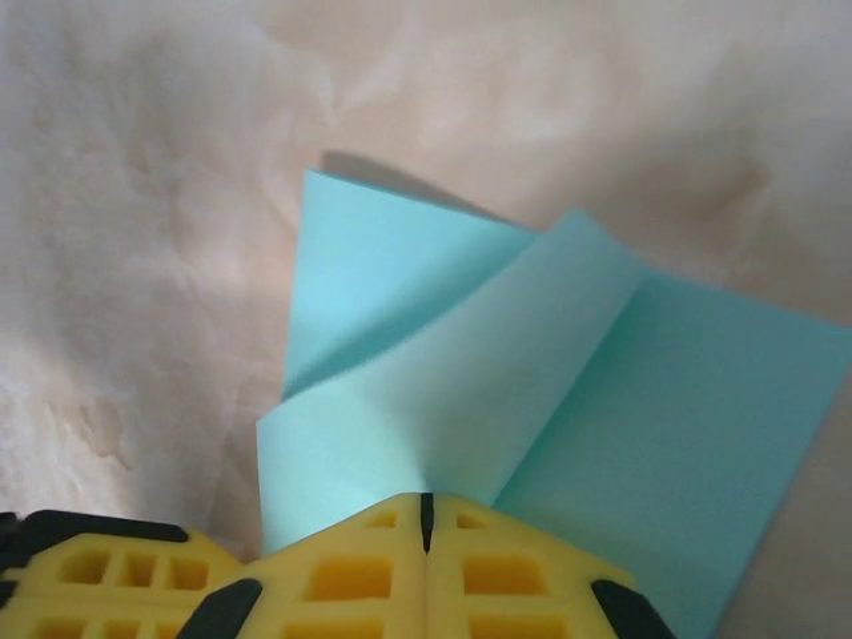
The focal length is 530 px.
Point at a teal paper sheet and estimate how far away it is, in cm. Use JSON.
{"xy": [631, 409], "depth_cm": 7.8}
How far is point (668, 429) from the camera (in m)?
0.076
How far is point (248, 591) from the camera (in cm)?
6.2
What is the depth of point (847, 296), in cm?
6.1
